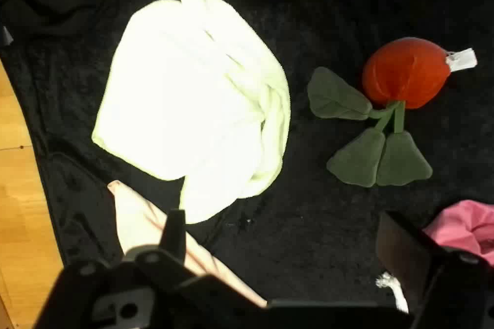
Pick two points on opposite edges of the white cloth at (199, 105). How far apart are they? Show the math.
True size ≈ 27.0 cm
Edges: (121, 38), (278, 173)
Size in the image = √((278 − 121)² + (173 − 38)²) = 207 px
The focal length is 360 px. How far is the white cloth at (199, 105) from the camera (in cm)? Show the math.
Distance = focal length × true size ÷ size in the image = 360 × 27.0 ÷ 207 = 47.0 cm
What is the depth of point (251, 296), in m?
0.525
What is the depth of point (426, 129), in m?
0.449
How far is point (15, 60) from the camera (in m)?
0.508
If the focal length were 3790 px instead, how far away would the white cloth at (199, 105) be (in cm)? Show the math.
Distance = focal length × true size ÷ size in the image = 3790 × 27.0 ÷ 207 = 494.3 cm
